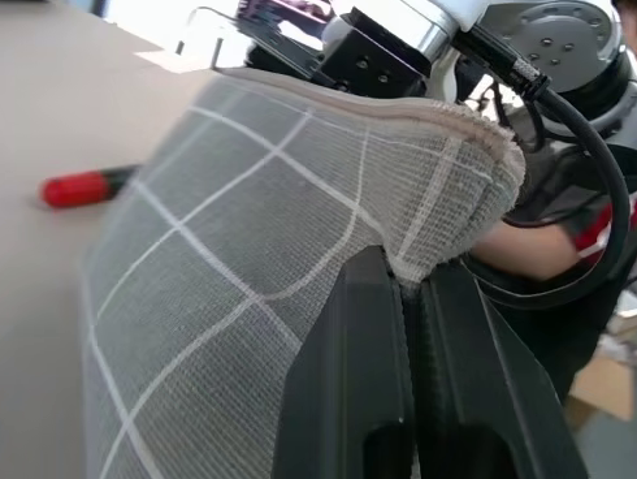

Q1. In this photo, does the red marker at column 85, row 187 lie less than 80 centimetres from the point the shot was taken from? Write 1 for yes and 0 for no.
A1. 1

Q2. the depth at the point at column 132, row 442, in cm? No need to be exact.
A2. 12 centimetres

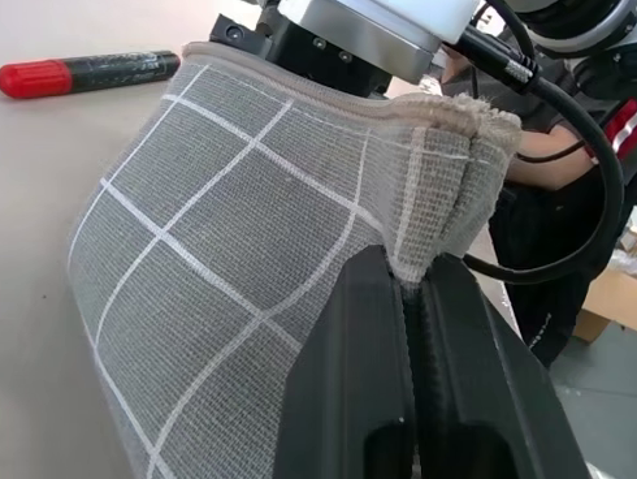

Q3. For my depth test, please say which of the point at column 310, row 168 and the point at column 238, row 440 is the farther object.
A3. the point at column 310, row 168

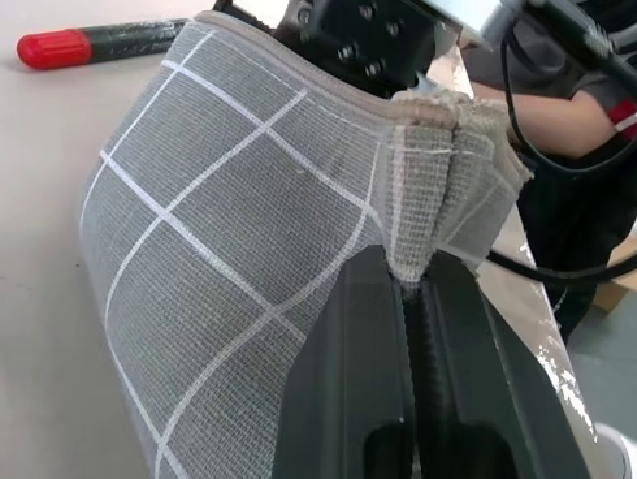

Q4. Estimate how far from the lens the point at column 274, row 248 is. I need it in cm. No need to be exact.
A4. 12 centimetres

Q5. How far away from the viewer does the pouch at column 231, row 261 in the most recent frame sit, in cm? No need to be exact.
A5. 12 centimetres

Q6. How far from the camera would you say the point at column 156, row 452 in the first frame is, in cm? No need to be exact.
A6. 11 centimetres

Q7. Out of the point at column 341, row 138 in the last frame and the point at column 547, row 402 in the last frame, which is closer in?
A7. the point at column 547, row 402 in the last frame

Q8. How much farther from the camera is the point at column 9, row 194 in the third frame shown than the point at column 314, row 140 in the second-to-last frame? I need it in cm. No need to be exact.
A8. 5 centimetres

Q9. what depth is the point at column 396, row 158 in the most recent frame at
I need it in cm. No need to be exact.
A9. 8 centimetres

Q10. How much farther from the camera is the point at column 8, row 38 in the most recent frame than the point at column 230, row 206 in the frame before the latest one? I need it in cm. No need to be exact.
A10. 15 centimetres

